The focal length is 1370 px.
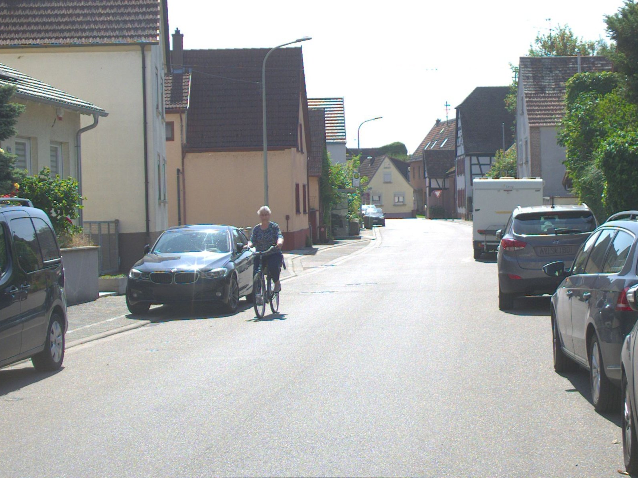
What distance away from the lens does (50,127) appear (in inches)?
1218

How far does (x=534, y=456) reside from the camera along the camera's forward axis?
28.5ft

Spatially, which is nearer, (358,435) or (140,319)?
(358,435)

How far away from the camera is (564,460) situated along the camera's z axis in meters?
8.60

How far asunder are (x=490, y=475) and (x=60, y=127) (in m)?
24.9

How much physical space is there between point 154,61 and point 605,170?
14.5 m

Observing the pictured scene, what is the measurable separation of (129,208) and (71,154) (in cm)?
632

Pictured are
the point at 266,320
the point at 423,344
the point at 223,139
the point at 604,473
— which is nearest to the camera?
the point at 604,473

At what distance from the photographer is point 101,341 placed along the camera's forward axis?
1862 centimetres

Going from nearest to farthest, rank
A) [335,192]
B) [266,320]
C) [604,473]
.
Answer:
[604,473] < [266,320] < [335,192]

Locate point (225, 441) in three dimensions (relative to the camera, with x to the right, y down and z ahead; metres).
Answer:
(-0.64, 1.37, 9.32)

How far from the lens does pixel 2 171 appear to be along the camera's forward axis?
66.3ft

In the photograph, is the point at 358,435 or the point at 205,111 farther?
the point at 205,111

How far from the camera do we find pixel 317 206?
6438 cm

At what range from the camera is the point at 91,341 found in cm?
1838

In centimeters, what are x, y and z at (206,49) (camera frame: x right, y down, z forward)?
(-509, -852, 6163)

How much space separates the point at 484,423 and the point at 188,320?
12537 millimetres

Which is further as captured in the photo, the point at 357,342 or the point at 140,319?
the point at 140,319

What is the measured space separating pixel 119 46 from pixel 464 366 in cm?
2697

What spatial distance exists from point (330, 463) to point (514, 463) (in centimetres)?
114

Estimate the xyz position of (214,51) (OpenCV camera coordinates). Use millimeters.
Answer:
(-4731, -8403, 61599)

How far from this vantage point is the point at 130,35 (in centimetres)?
3910

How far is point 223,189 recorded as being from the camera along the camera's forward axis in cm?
5870
